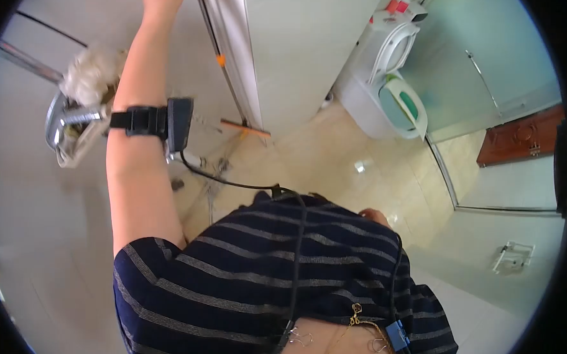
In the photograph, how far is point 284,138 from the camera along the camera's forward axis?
1.38 meters

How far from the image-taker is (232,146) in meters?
1.35

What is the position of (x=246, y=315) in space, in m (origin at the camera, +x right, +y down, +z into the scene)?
(-0.029, 0.116, 0.132)

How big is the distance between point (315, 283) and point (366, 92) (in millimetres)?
1205

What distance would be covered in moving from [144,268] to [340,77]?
1.37 meters

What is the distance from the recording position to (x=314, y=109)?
4.420ft

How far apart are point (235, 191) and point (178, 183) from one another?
436 millimetres

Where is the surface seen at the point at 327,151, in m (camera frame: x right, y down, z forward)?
(0.313, -0.178, 1.350)

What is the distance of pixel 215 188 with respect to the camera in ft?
4.58

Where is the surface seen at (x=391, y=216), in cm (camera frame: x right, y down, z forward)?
(91.8, 34.3, 146.0)

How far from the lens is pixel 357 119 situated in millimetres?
1386

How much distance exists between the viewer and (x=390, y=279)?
0.20 metres

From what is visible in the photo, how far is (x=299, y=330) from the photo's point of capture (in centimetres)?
12.7

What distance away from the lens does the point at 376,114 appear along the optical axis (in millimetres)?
1168

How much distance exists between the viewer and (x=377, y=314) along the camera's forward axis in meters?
0.14
